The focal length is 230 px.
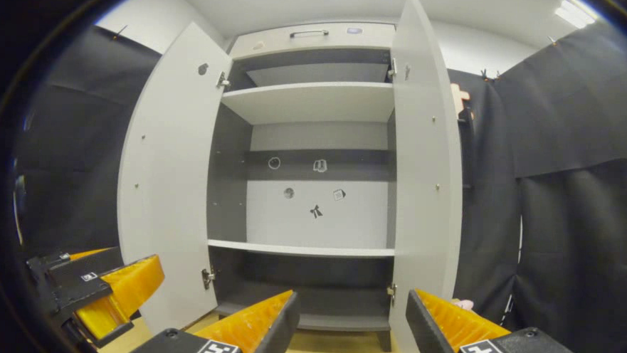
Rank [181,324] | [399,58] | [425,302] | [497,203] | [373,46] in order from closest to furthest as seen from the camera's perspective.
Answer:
[425,302] < [181,324] < [399,58] < [373,46] < [497,203]

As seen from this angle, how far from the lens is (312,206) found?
776mm

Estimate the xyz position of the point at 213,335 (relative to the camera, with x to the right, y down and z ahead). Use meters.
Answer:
(-0.053, 0.082, 0.076)

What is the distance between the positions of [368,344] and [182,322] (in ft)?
1.587

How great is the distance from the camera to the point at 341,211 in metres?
0.754

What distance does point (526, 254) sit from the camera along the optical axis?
69.4cm

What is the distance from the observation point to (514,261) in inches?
29.71

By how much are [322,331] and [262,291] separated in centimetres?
23.0

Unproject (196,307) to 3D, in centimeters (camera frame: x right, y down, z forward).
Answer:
(-29.7, 33.3, 40.6)

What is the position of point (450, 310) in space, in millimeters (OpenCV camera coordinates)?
(73, 82, 87)

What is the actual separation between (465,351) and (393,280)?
0.419m

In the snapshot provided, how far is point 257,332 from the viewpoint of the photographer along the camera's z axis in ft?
0.279

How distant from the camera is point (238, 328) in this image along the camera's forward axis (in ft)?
0.283

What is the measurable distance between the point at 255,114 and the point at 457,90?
1.079m

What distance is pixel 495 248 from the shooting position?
81.1 centimetres

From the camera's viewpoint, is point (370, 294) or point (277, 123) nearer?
point (370, 294)

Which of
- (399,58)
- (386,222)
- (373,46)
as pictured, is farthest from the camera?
(386,222)

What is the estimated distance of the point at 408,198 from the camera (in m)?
0.369

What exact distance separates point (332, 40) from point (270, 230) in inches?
28.95

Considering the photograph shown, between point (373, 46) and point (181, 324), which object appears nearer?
point (181, 324)

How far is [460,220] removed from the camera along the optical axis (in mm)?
202

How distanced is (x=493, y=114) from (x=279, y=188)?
121.5 cm

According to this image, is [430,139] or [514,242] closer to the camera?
[430,139]
